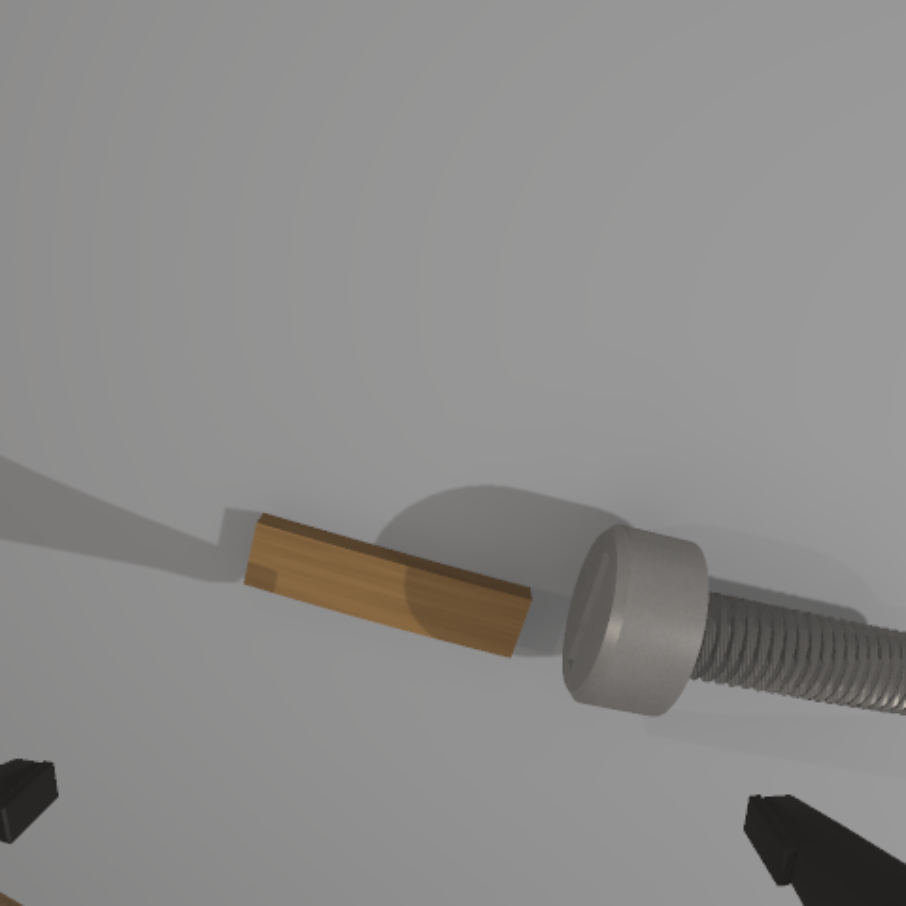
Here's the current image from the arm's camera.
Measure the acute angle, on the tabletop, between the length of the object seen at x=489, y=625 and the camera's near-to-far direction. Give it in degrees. 77
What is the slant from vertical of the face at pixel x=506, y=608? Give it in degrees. 90
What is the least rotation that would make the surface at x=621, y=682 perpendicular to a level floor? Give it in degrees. 73
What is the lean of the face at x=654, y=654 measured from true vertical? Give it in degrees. 83
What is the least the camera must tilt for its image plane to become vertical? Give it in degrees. 75
